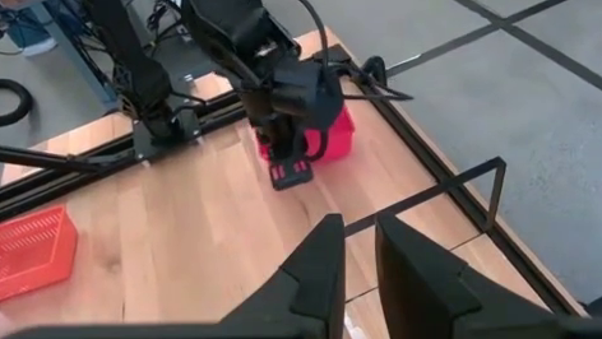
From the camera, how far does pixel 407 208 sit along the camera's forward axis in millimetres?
565

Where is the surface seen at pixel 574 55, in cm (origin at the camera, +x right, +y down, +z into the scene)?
(123.8, -51.6, 176.3)

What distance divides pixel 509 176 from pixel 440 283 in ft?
5.188

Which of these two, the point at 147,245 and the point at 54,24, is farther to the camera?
the point at 54,24

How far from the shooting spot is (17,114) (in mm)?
2297

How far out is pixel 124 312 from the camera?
58.3cm

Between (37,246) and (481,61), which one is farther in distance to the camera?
(481,61)

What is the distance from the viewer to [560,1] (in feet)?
6.665

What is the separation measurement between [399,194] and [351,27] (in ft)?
6.169

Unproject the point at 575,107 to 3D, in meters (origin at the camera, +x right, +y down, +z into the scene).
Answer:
(1.116, -0.251, 1.586)

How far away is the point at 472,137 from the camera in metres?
1.609

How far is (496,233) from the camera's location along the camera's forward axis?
1.634ft

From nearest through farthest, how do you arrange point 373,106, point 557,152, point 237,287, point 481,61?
1. point 237,287
2. point 373,106
3. point 557,152
4. point 481,61

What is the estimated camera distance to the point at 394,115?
2.297 feet

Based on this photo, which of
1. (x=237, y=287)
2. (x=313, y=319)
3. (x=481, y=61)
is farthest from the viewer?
(x=481, y=61)

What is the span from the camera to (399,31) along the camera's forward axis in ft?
7.099

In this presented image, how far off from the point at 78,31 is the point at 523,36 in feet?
6.921

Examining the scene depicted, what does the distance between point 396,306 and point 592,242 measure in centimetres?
148.3

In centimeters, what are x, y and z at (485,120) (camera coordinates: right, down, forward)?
(76.3, -20.3, 164.7)

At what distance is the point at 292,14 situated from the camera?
8.057 feet

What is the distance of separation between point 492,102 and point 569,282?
81.2 cm

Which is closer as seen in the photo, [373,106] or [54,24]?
[373,106]

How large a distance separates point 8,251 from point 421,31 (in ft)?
6.603
